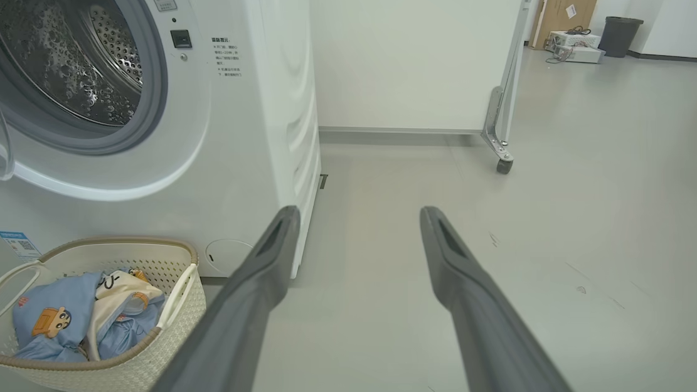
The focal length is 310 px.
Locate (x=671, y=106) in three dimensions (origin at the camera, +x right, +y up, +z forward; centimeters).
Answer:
(167.0, 46.6, 156.6)

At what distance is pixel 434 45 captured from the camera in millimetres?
940

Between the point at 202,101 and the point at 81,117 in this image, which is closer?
the point at 202,101

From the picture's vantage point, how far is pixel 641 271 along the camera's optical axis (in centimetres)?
66.5

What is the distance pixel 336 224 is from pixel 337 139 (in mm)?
516

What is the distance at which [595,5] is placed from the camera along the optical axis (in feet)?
8.210

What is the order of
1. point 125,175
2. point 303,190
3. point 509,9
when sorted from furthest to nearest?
point 509,9 → point 303,190 → point 125,175

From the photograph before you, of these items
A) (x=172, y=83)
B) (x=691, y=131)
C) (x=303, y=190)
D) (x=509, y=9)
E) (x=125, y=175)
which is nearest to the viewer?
(x=172, y=83)

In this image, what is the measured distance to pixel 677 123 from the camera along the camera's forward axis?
137.2 cm

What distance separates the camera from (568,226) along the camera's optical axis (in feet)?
2.618

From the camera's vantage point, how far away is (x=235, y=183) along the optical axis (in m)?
0.478

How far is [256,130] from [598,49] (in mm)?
2866

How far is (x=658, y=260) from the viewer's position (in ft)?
2.271

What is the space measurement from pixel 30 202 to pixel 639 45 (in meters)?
3.570

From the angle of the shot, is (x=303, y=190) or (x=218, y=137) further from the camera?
(x=303, y=190)

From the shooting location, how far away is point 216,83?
1.297 feet

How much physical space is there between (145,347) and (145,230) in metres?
0.228

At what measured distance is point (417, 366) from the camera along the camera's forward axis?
0.500 metres

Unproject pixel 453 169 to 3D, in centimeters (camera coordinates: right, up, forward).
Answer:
(34.7, 9.2, 104.0)

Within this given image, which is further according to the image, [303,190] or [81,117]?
[303,190]

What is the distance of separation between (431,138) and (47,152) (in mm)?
1106

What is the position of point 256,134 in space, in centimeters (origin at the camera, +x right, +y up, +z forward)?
(-13.0, 8.6, 43.3)

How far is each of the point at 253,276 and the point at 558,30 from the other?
3345 mm
